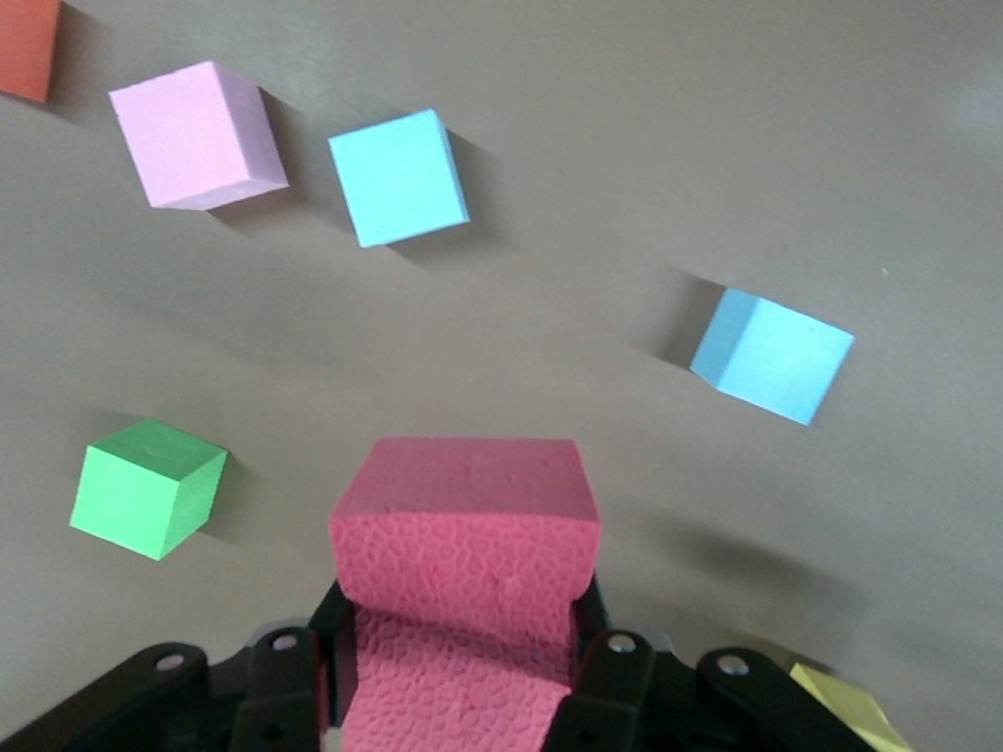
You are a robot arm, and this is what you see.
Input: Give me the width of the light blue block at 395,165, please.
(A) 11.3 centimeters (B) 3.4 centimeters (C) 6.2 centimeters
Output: (C) 6.2 centimeters
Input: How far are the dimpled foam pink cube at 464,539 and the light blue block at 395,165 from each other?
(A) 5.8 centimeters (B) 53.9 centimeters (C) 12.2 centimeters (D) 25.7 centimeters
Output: (D) 25.7 centimeters
